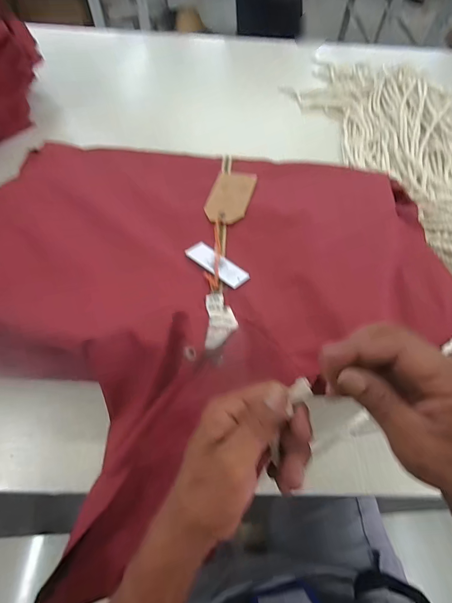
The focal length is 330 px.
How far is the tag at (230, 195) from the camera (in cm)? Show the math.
Edges: (239, 173), (219, 222)
Actual span ≈ 7.8 cm
Span in the image = √((239 − 219)² + (222 − 173)²) = 53 px
Distance from the camera = focal length × actual span / span in the image = 330 × 7.8 / 53 = 48.6 cm
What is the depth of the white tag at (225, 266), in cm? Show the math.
Edges: (190, 247), (244, 284)
Actual span ≈ 8.2 cm
Span in the image = √((244 − 190)² + (284 − 247)²) = 65 px
Distance from the camera = focal length × actual span / span in the image = 330 × 8.2 / 65 = 41.6 cm
